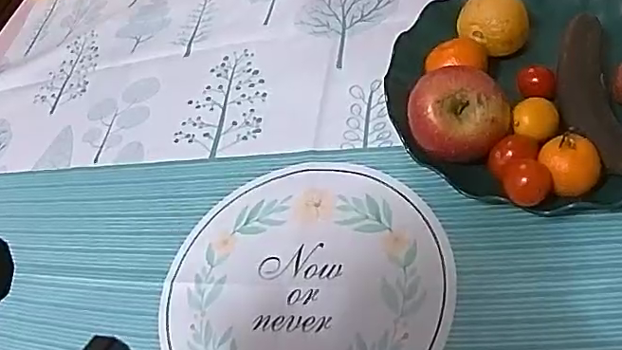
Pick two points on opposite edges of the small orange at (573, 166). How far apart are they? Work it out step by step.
Physical span ≈ 4.0 cm
Opposite edges: (557, 136), (588, 194)
Span in pixels = √((588 - 557)² + (194 - 136)²) = 66 px
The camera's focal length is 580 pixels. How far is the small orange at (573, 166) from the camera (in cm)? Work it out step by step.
Distance = focal length · physical span / span in pixels = 580 · 4.0 / 66 = 35.2 cm
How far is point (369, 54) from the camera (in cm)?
49.6
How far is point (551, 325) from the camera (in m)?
0.33
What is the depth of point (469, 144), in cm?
36.2
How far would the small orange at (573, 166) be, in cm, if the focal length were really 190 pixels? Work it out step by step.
Distance = focal length · physical span / span in pixels = 190 · 4.0 / 66 = 11.5 cm
